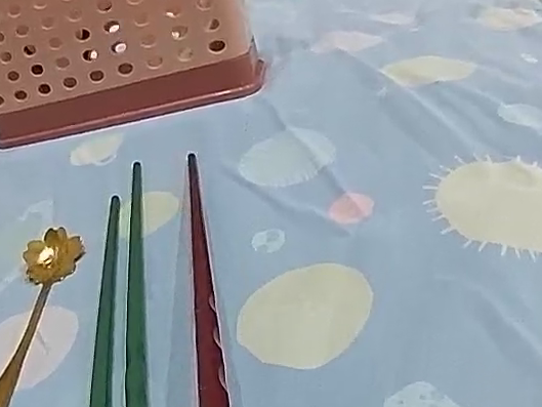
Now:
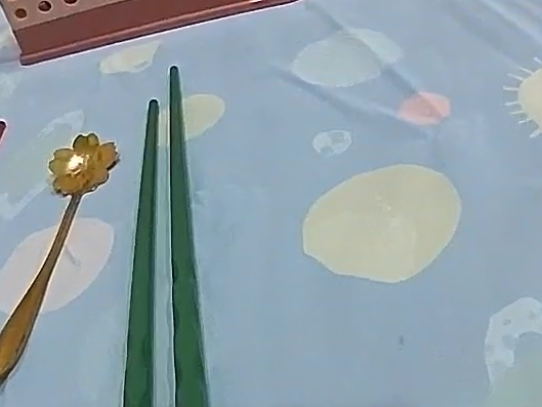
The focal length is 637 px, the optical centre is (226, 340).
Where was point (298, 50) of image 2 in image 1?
[246, 149]
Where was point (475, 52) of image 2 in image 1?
[403, 151]
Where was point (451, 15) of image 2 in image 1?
[386, 113]
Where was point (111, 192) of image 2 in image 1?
[77, 282]
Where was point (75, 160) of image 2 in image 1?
[46, 252]
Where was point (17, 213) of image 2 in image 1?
out of view
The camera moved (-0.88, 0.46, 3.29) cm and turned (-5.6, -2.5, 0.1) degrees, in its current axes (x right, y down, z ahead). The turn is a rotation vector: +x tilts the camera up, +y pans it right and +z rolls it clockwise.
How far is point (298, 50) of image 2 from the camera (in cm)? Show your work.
In image 1: (246, 149)
Lens distortion: too large to triangulate
Depth by eye ≈ 25.6 cm
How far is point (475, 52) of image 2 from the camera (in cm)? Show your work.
In image 1: (403, 151)
Lens distortion: too large to triangulate
Depth by eye ≈ 21.7 cm
